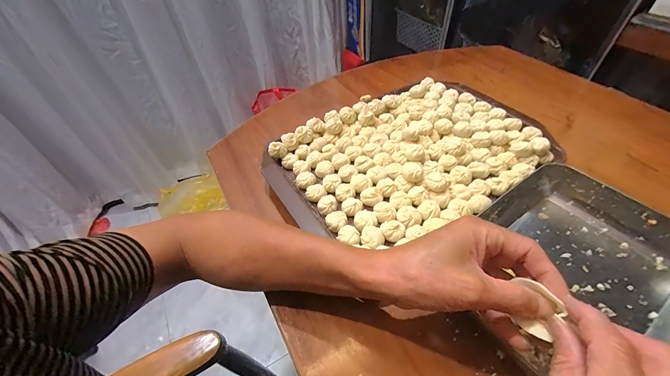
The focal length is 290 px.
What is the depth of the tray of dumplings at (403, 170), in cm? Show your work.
Opposite edges: (294, 222), (542, 125)
True size ≈ 41.4 cm
Apparent size = √((542 − 294)² + (222 − 125)²) = 266 px
Distance from the camera = focal length × true size / apparent size = 290 × 41.4 / 266 = 45.1 cm
